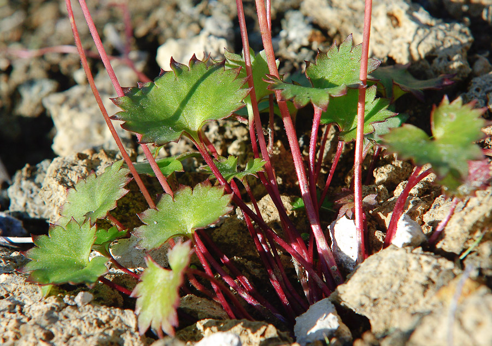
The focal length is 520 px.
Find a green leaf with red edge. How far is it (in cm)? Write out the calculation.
Location: (181, 101)
Edge pixels: (113, 118), (245, 80)
Size in pixels = sqrt((245 - 113)^2 + (118 - 80)^2) = 137 px
Actual size: about 3.3 cm
Distance = focal length * actual size / size in pixels = 520 * 3.3 / 137 = 12.5 cm
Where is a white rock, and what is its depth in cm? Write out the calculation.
Location: (344, 242)
Edge pixels: (341, 217), (348, 270)
Size in pixels = sqrt((348 - 341)^2 + (270 - 217)^2) = 53 px
Actual size: about 1.3 cm
Distance = focal length * actual size / size in pixels = 520 * 1.3 / 53 = 12.8 cm
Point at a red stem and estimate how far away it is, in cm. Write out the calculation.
Location: (402, 203)
Edge pixels: (382, 247), (421, 166)
Size in pixels = sqrt((421 - 382)^2 + (247 - 166)^2) = 90 px
Actual size: about 2.0 cm
Distance = focal length * actual size / size in pixels = 520 * 2.0 / 90 = 11.6 cm
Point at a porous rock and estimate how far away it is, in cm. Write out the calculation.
Location: (394, 287)
Edge pixels: (342, 305), (454, 267)
Size in pixels = sqrt((454 - 342)^2 + (305 - 267)^2) = 118 px
Actual size: about 2.4 cm
Distance = focal length * actual size / size in pixels = 520 * 2.4 / 118 = 10.6 cm
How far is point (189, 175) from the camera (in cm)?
15.5
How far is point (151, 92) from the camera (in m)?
0.128
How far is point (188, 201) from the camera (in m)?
0.118
